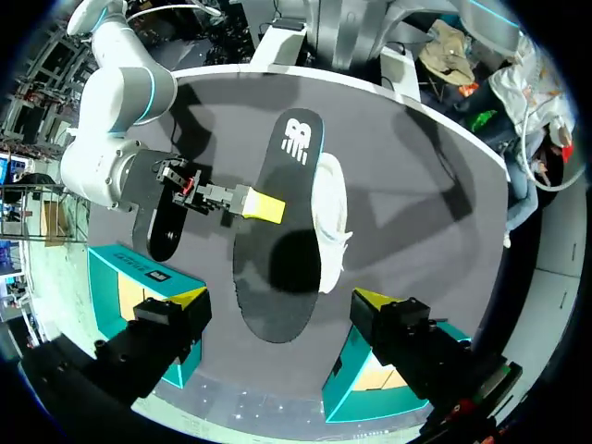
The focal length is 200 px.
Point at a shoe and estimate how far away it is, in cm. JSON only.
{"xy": [329, 198], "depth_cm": 35.2}
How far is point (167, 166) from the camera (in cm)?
12.6
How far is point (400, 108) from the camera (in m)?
0.436
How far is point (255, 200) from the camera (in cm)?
17.4
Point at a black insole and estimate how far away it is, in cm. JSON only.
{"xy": [276, 272], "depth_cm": 18.4}
